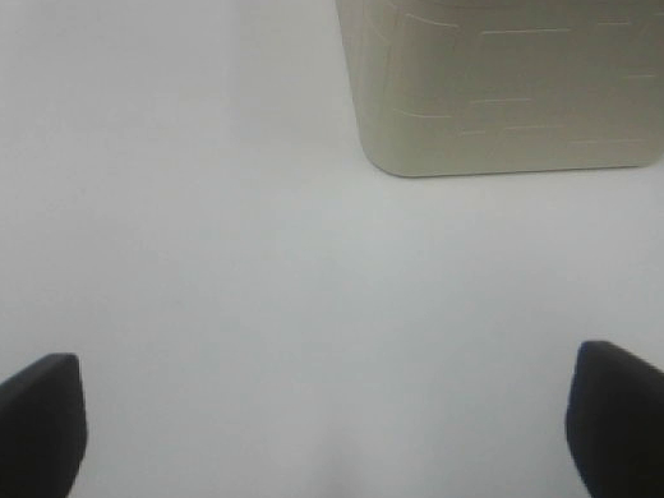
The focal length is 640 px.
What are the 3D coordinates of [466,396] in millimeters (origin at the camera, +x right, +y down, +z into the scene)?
(72, 79, 348)

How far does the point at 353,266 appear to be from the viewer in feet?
1.267

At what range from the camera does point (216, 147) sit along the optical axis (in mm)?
429

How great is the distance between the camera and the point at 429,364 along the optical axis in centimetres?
35.6

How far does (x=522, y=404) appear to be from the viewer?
13.70 inches

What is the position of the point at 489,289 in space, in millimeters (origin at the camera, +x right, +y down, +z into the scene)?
(94, 24, 384)

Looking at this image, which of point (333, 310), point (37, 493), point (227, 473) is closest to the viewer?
point (37, 493)

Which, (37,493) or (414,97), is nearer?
(37,493)

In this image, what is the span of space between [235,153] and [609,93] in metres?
0.231

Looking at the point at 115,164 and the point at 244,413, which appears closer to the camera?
the point at 244,413

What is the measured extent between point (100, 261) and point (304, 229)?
12.3 cm

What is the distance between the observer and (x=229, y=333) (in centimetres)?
35.9

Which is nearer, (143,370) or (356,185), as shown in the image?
(143,370)

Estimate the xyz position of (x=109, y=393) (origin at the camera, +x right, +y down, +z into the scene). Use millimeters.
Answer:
(-117, 76, 337)

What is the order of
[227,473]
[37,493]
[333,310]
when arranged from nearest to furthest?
[37,493] < [227,473] < [333,310]

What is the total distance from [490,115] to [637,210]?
0.130m

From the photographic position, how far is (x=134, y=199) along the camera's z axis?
1.319 feet

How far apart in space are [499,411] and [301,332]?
0.114 metres

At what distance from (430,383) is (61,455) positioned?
0.263 meters

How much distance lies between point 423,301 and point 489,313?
0.039 m

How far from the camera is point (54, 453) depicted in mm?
107

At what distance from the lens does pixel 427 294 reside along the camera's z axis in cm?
37.9

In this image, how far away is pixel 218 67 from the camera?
46.9 centimetres
